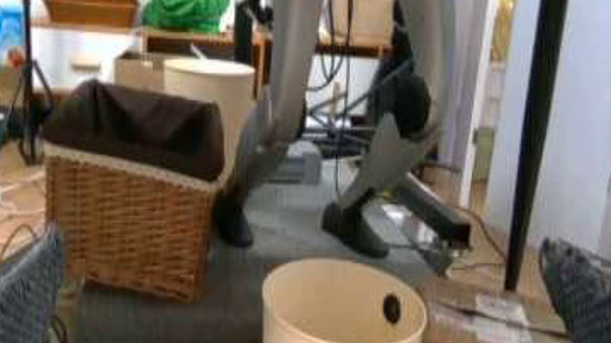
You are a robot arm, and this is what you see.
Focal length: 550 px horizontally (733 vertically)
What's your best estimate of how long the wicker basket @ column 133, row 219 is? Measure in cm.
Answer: ~29.1 cm.
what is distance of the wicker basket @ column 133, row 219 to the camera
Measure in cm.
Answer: ~99.2 cm.
